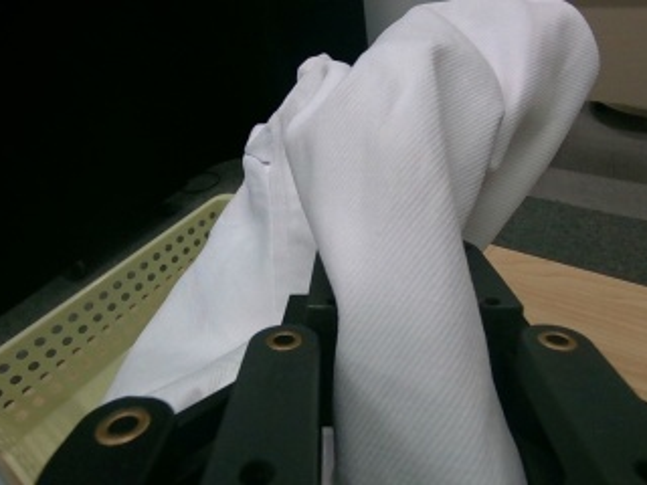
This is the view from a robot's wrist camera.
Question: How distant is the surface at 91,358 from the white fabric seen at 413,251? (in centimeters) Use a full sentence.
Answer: The Euclidean distance from the white fabric seen at 413,251 to the surface at 91,358 measures 43.0 centimeters.

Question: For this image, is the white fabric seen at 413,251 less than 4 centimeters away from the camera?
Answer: no

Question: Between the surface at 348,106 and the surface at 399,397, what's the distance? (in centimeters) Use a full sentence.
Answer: The vector from the surface at 348,106 to the surface at 399,397 has a length of 5.9 centimeters.

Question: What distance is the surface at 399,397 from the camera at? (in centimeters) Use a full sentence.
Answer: Seen from the camera, the surface at 399,397 lies at a depth of 6.8 centimeters.

